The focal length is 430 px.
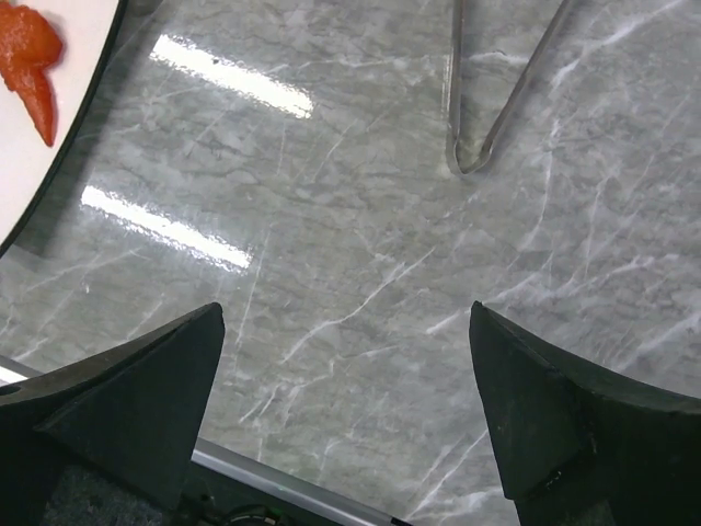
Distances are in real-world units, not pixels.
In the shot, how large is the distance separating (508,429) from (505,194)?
197 mm

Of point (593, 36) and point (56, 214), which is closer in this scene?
point (593, 36)

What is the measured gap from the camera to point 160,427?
0.10 metres

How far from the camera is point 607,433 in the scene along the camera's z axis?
65mm

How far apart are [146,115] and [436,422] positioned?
0.942 ft

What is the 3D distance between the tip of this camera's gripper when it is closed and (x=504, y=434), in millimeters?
63

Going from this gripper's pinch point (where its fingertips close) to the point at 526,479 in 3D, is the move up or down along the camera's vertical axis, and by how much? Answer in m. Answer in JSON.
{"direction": "down", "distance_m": 0.031}

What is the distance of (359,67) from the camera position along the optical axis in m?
0.27

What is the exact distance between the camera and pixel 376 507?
314 mm

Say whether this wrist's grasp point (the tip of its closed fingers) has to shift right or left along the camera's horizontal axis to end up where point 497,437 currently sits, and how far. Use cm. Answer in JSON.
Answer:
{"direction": "right", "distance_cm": 4.4}

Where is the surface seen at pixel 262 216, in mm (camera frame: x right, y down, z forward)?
(-64, -30, 288)

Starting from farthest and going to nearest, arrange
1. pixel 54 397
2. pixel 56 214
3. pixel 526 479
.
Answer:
pixel 56 214
pixel 526 479
pixel 54 397

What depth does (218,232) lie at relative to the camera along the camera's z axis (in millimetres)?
291

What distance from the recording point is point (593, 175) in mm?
273

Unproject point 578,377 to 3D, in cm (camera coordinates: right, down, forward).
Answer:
(4.3, 2.3, 8.4)

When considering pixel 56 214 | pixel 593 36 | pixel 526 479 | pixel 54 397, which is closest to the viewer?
pixel 54 397

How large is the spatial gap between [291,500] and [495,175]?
271 millimetres

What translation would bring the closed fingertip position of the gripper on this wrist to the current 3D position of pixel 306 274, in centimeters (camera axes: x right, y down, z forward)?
(-3.0, -0.9, 14.3)

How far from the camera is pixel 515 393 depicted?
10.4 cm

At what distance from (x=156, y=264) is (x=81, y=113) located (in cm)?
10.6

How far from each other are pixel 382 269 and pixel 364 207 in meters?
0.04

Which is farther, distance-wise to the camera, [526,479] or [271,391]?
[271,391]

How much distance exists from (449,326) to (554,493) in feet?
0.69

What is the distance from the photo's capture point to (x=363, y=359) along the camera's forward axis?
11.75 inches

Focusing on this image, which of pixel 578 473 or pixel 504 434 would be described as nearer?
pixel 578 473

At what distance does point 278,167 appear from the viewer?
28.3 centimetres

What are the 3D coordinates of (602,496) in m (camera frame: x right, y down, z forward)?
(0.039, 0.038, 0.069)
